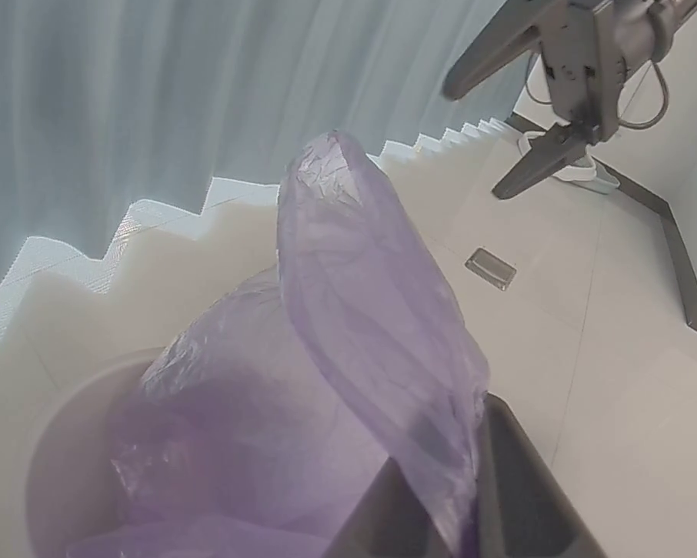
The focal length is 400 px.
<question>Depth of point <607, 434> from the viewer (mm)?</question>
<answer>635 millimetres</answer>
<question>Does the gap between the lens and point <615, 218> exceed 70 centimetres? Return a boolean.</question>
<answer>True</answer>
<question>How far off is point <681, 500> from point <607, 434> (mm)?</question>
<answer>196 millimetres</answer>
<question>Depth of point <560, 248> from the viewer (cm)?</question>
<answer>112 centimetres</answer>
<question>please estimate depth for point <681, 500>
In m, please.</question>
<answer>0.53 metres</answer>
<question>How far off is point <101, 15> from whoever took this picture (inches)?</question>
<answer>14 inches</answer>
